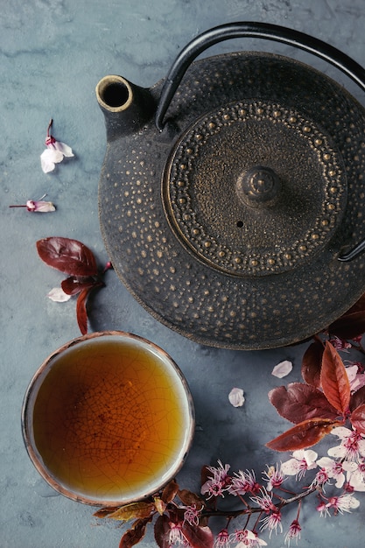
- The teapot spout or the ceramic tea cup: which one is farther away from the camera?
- The ceramic tea cup
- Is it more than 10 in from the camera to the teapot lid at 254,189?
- Yes
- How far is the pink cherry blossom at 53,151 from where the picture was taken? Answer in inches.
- 20.7 in
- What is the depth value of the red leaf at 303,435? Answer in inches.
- 19.2 in
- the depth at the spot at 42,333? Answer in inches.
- 21.0 in
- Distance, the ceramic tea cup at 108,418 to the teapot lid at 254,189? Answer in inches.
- 6.6 in
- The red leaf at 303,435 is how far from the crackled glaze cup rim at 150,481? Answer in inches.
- 3.2 in
